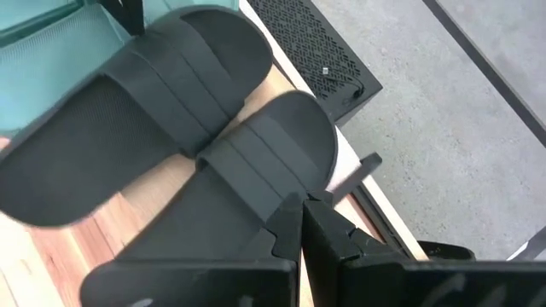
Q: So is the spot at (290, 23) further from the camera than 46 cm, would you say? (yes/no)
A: yes
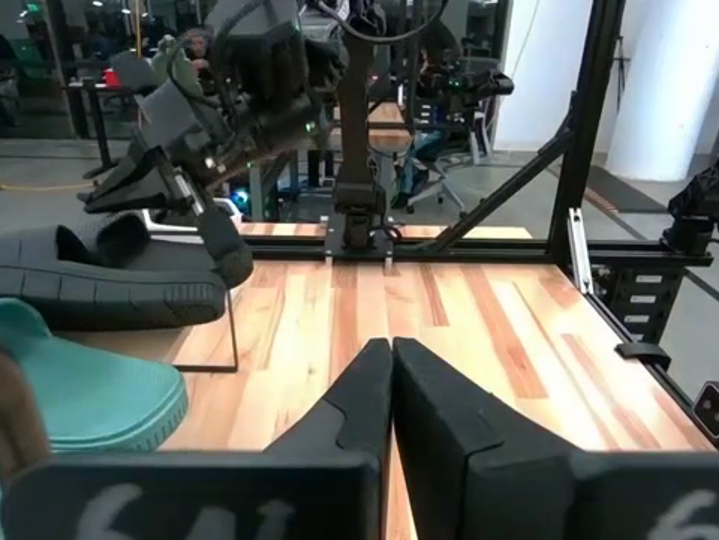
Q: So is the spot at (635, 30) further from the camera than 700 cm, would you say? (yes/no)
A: no
